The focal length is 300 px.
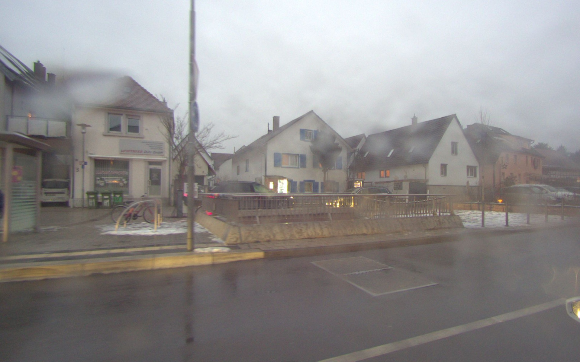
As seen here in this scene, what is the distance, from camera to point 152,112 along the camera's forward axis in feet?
67.2

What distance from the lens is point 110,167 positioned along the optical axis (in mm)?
19738

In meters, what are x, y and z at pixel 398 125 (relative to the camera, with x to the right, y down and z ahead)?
(14.37, -7.47, 40.35)

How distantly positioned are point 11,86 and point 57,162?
7.95 m

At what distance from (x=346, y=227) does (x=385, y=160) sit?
31320 millimetres

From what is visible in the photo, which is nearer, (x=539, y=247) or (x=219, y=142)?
(x=539, y=247)

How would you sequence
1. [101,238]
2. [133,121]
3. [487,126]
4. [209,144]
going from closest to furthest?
1. [101,238]
2. [209,144]
3. [487,126]
4. [133,121]

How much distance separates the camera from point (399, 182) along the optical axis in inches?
1221

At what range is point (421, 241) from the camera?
25.1ft

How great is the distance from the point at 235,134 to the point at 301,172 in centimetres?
1328

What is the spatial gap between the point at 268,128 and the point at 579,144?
32.1 metres

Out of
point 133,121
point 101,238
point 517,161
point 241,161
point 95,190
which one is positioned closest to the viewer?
point 101,238

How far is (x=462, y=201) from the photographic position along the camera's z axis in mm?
18781

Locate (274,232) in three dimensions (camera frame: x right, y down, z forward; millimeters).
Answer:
(-413, 1098, 6918)

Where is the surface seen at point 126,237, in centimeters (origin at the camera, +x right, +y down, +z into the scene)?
(-413, 130, 740)

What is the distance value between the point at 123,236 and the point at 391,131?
38618 mm

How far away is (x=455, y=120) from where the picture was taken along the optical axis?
3370cm

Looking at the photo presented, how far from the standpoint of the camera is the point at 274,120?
101ft

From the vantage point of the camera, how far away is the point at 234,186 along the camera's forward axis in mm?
14750

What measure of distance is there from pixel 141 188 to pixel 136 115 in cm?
478

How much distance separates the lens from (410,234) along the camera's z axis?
8.24 m

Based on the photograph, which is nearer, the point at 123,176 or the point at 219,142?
the point at 219,142

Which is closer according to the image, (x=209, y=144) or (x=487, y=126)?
(x=209, y=144)
